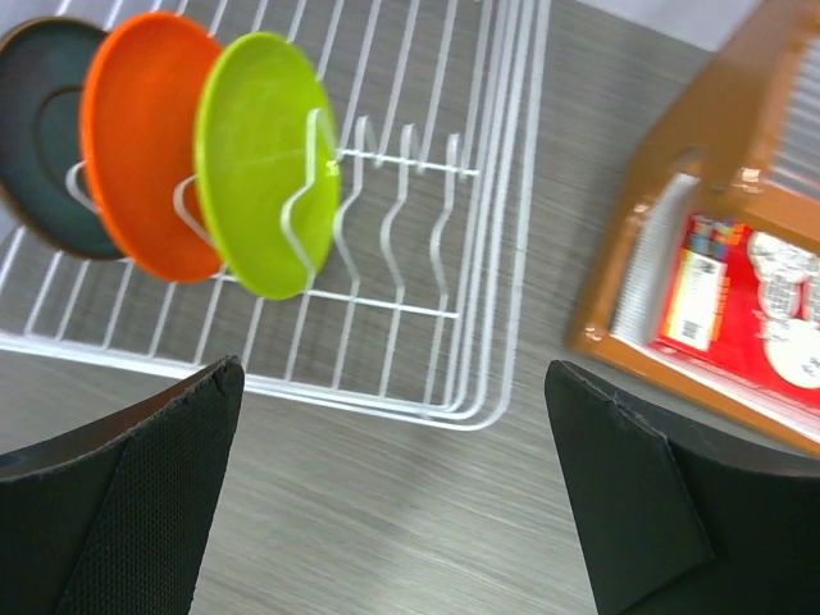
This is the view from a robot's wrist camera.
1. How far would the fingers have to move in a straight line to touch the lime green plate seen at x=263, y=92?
Around 20.6 cm to the lime green plate seen at x=263, y=92.
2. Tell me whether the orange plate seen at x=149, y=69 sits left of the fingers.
Yes.
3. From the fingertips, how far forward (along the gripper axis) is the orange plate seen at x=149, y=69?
Roughly 18.8 cm ahead of the tips.
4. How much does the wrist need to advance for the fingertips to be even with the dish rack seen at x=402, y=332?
Roughly 13.3 cm.
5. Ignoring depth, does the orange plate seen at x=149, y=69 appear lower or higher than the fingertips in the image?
The orange plate seen at x=149, y=69 is higher in the image.
